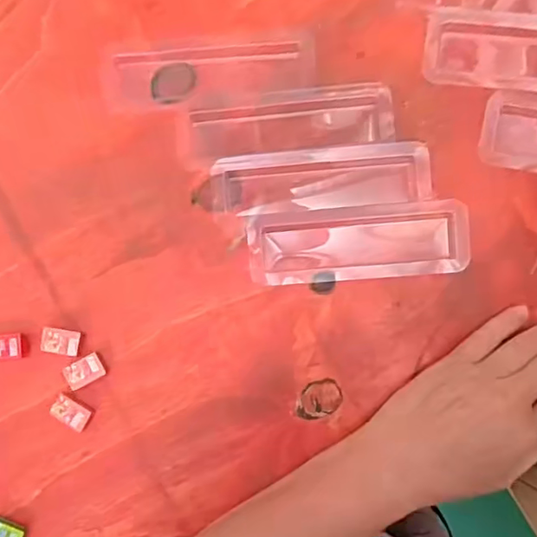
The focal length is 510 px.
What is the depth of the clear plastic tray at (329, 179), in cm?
33.4
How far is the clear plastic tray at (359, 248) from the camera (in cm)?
33.5
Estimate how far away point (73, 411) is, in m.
0.340
